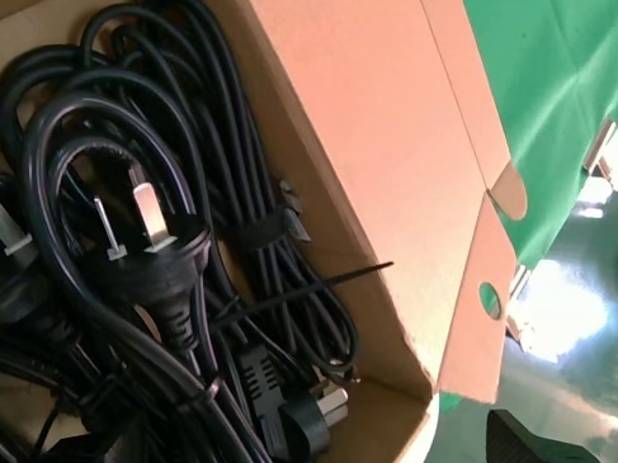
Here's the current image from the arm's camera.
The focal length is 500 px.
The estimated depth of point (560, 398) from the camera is 249.3 centimetres.
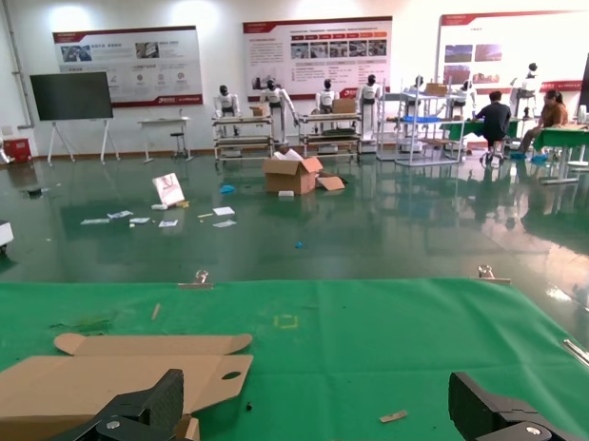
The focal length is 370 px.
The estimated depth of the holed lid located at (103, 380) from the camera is 46.9 centimetres.
